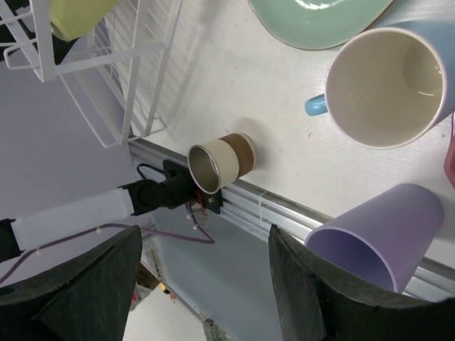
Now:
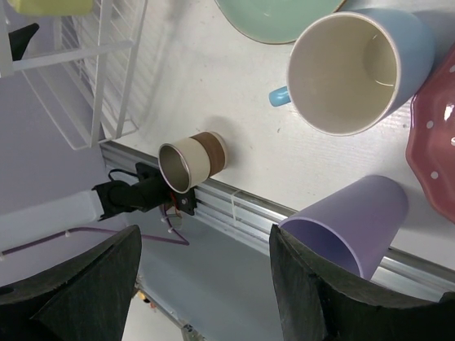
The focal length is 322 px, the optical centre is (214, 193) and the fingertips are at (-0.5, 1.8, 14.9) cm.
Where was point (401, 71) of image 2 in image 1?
[446, 87]
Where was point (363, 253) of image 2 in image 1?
[396, 263]
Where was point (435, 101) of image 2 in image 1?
out of view
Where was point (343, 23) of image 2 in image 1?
[385, 38]
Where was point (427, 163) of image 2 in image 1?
out of view
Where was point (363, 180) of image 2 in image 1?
[396, 188]
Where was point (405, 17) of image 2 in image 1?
[450, 28]
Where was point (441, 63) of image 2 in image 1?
out of view
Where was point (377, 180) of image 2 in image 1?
[411, 189]
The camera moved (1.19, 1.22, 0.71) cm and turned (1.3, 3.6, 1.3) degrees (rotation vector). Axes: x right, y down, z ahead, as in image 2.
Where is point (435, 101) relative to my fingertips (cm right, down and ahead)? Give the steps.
Same point in image 1: out of view, so can't triangulate
Depth by eye ≈ 25.9 cm
Right of the camera ≈ 18.1 cm
Down from the camera ≈ -7.6 cm
From the fingertips = (right, down, depth) - fingertips = (18.1, -7.6, 25.9) - (-0.5, 1.8, 14.9) = (18.6, -9.4, 11.0) cm
Between the fingers? no
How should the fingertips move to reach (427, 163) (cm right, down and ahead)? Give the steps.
Same point in image 1: out of view, so can't triangulate
Depth by eye ≈ 27.8 cm
Right of the camera ≈ 18.6 cm
Down from the camera ≈ -2.6 cm
From the fingertips = (right, down, depth) - fingertips = (18.6, -2.6, 27.8) - (-0.5, 1.8, 14.9) = (19.1, -4.4, 12.9) cm
Between the fingers? no
